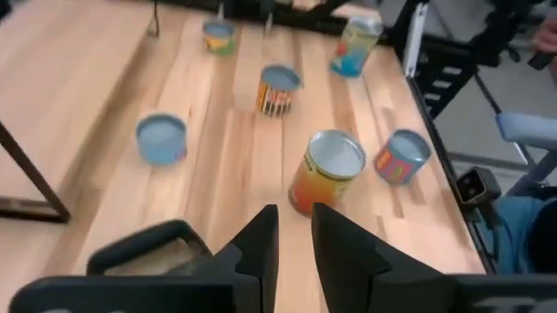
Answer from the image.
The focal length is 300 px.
Q: Does the orange can seen at [327, 171] appear on the left or right relative to the tool tip?
A: Right, that's it.
Q: How far in front of the end effector tip, along its axis, is the orange can seen at [327, 171], in centimetres?
A: Estimated 20.1 cm.
